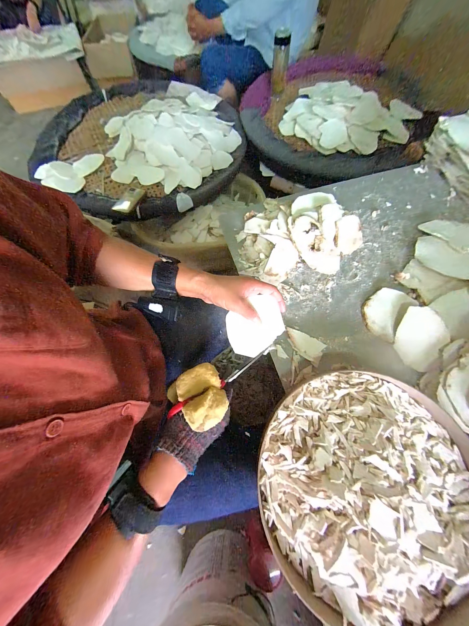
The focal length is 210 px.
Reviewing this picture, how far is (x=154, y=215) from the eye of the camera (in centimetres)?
85.2

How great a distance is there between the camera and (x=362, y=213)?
0.485 metres

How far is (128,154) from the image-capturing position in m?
0.861

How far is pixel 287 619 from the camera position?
1.935 feet

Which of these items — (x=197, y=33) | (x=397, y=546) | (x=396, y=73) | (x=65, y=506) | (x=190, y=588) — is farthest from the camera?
(x=197, y=33)

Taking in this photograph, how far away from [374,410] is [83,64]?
2.967 m

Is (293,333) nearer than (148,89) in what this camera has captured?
Yes

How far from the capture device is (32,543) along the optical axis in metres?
0.141

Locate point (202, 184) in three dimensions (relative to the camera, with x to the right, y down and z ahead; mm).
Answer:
(-140, -562, 906)

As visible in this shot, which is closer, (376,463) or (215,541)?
(376,463)

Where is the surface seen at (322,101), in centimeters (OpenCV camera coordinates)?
(36.7, -88.5, 86.8)

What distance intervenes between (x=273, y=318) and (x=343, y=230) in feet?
0.868

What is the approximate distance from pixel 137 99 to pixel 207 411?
166.3 centimetres

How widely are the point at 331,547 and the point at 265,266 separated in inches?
16.95

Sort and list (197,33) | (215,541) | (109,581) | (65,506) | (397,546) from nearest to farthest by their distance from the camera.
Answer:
(65,506) < (109,581) < (397,546) < (215,541) < (197,33)

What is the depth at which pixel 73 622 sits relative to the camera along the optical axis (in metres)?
0.178

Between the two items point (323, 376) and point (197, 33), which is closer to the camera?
point (323, 376)

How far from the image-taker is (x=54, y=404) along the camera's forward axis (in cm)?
17.9

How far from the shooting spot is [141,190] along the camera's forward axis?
84.7 centimetres

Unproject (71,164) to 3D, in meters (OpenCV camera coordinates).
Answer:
(-0.712, -0.649, 0.907)

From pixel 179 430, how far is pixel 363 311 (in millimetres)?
380

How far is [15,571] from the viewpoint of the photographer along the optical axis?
0.133 meters

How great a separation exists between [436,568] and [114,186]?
1.270 metres
